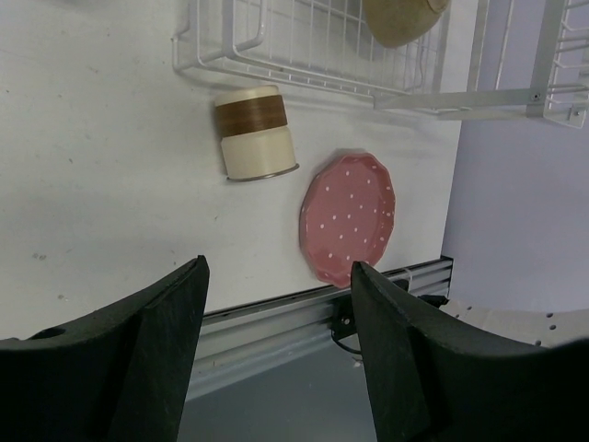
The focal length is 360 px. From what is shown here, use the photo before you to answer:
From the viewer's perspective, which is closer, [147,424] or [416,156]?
[147,424]

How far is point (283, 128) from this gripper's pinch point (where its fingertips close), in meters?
0.23

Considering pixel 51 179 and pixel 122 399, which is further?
pixel 51 179

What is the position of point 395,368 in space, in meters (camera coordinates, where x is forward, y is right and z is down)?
(0.084, 0.024, 0.034)

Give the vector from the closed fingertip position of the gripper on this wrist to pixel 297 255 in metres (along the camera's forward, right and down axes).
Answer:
(0.341, 0.012, 0.026)

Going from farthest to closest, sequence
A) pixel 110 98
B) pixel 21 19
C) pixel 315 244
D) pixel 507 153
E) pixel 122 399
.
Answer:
1. pixel 507 153
2. pixel 315 244
3. pixel 110 98
4. pixel 21 19
5. pixel 122 399

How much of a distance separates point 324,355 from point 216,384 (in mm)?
192

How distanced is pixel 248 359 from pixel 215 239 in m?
0.17

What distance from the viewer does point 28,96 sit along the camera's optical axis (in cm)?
27.1

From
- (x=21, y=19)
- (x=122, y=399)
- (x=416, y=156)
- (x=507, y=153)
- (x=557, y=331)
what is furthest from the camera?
(x=507, y=153)

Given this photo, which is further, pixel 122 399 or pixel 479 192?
pixel 479 192

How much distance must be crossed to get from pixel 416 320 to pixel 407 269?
2.087ft

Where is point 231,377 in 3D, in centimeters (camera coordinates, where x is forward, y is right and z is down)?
(44.8, -7.7, 19.2)

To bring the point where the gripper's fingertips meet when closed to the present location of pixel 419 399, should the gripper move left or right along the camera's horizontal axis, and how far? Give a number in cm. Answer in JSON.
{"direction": "right", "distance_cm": 3.0}

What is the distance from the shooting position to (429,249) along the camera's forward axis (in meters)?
0.73

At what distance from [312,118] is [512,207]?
488 mm

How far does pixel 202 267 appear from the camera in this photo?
0.14m

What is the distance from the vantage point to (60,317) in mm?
314

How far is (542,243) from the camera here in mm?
671

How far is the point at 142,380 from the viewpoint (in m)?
0.09

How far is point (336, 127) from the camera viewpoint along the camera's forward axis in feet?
1.61

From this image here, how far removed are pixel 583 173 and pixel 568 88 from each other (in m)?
0.41

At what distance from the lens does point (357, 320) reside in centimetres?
13.3

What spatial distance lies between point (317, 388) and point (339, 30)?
520 mm

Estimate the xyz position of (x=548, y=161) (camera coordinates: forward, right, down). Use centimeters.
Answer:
(65.4, 46.9, -11.3)

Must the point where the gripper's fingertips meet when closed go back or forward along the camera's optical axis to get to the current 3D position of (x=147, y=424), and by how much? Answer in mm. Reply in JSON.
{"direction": "back", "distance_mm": 60}

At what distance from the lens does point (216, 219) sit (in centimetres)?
39.8
